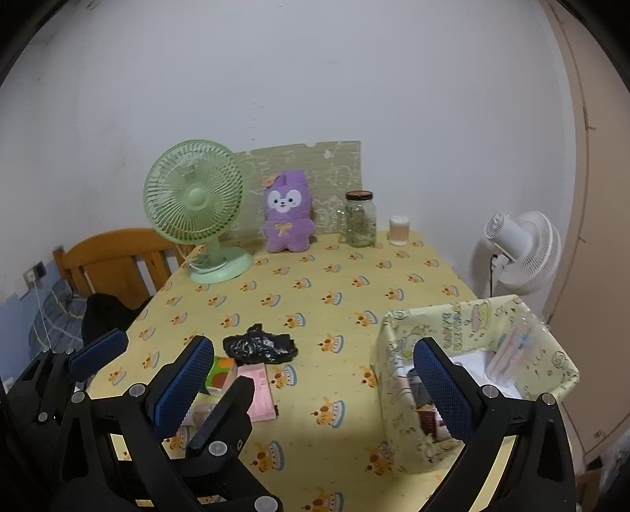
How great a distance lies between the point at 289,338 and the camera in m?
0.36

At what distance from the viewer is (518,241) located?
0.53m

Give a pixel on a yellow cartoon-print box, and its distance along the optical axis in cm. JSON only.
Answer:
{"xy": [398, 354], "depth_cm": 19.0}

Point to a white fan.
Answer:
(524, 252)

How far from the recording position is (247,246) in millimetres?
696

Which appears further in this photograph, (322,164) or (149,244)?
(149,244)

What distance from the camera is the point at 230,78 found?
501 millimetres

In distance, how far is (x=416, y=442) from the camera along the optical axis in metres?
0.12

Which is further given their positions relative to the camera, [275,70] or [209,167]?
[275,70]

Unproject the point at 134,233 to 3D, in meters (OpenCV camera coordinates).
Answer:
(-0.640, -0.130, 0.691)

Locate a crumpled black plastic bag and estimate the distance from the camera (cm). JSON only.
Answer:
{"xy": [260, 348], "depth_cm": 30.6}

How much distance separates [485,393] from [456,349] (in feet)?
0.78

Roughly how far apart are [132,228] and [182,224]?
0.49m

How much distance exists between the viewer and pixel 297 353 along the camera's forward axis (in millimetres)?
326

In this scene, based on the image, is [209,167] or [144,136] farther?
[144,136]

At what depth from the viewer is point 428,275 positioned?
0.48 meters

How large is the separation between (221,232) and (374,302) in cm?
34.6

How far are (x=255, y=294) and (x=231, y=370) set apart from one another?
20.8 centimetres

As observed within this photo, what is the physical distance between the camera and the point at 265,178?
2.147 feet

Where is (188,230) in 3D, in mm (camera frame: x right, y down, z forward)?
(-247, -79, 432)
